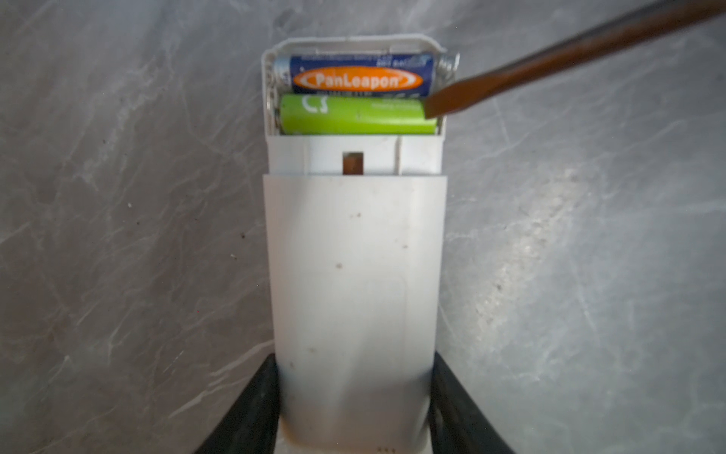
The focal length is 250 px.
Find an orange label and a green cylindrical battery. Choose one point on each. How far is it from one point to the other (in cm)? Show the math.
Orange label: pixel (344, 78), depth: about 6.8 cm
Green cylindrical battery: pixel (311, 114), depth: about 6.9 cm
Offset across the image: about 1.3 cm
Depth offset = 6.9 - 6.8 = 0.1 cm
Total distance = sqrt(offset across the image^2 + depth offset^2) = sqrt(1.3^2 + 0.1^2) = 1.3 cm
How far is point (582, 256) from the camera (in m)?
0.081
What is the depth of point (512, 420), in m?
0.096
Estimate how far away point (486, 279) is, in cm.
8.8
